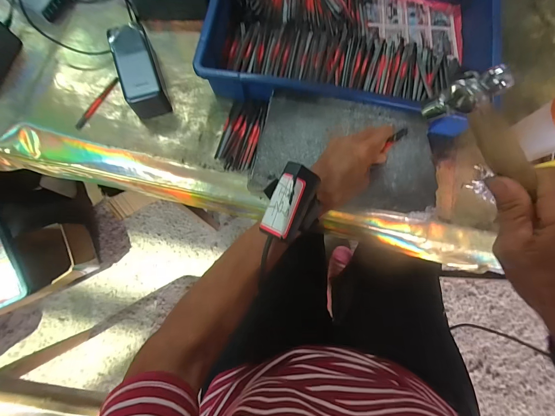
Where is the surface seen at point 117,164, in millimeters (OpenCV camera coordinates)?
(-242, -66, 421)

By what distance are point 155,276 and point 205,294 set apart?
2.386 feet

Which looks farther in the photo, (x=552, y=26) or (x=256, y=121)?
(x=552, y=26)

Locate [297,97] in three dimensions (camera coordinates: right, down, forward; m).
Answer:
(0.028, -0.156, 0.391)

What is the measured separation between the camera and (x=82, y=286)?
866 millimetres

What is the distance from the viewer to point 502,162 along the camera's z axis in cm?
20.3

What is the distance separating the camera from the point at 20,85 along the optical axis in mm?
449

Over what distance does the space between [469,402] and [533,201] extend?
32.7cm

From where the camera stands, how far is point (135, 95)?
386 mm

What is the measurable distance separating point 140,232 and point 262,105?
694mm

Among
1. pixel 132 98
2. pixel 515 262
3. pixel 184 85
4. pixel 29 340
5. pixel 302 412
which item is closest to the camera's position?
pixel 515 262

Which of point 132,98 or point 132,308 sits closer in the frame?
point 132,98

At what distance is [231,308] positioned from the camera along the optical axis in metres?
0.257

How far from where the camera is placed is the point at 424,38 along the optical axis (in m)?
0.479

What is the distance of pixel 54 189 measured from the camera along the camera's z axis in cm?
82.2

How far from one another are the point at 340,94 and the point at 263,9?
0.639 ft

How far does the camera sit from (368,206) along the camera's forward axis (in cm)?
36.6

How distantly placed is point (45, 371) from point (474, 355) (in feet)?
4.410

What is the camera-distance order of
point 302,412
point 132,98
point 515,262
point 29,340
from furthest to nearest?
point 29,340 → point 132,98 → point 302,412 → point 515,262

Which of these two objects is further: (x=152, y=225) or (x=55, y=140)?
(x=152, y=225)

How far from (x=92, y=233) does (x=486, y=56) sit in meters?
1.070

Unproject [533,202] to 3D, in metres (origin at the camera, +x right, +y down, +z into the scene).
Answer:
(0.183, -0.004, 0.198)

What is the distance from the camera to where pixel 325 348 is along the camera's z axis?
333mm
